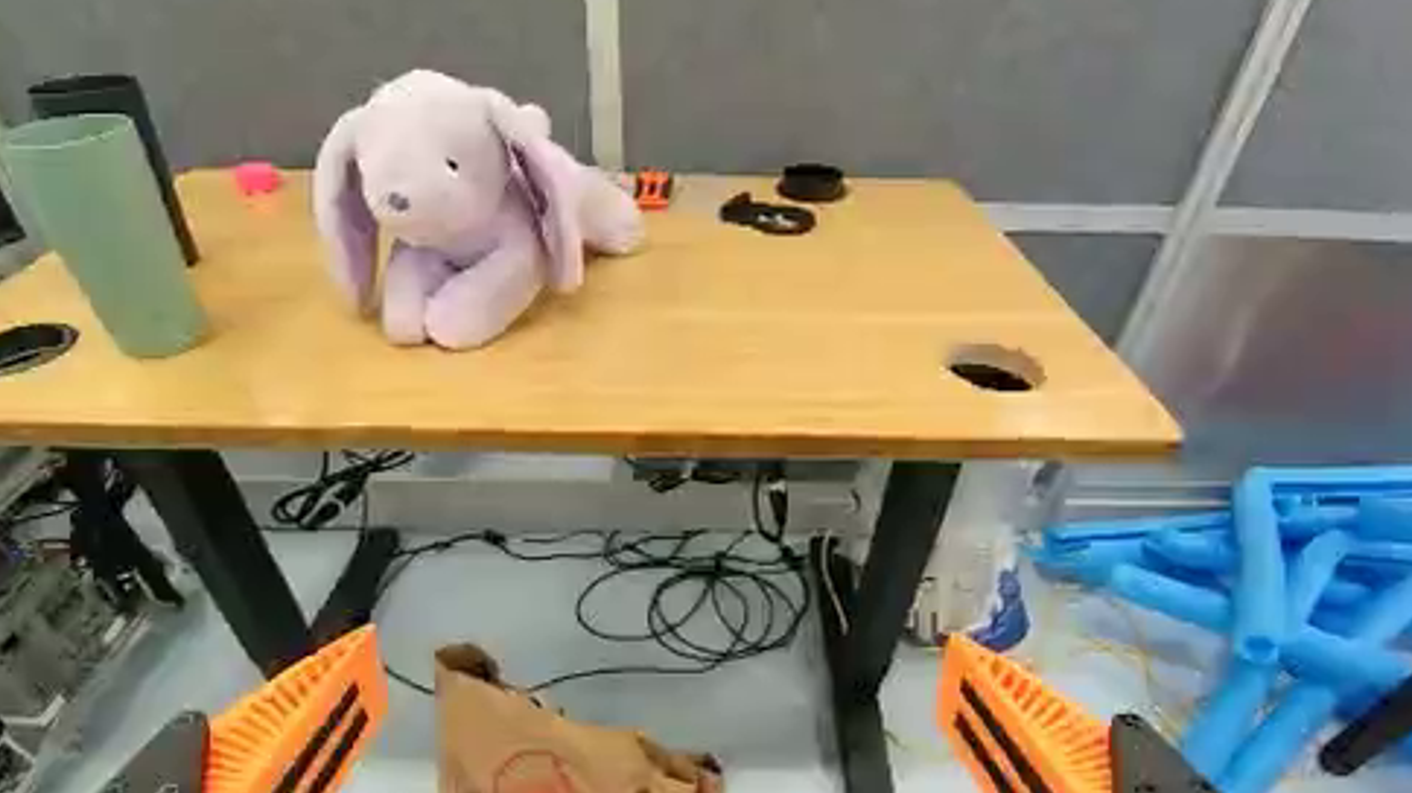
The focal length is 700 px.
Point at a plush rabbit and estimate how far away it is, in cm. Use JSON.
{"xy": [441, 164], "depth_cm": 50.0}
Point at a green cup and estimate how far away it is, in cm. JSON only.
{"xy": [83, 179], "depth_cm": 46.7}
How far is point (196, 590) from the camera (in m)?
1.296
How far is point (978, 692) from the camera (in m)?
0.159
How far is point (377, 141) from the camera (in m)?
0.495
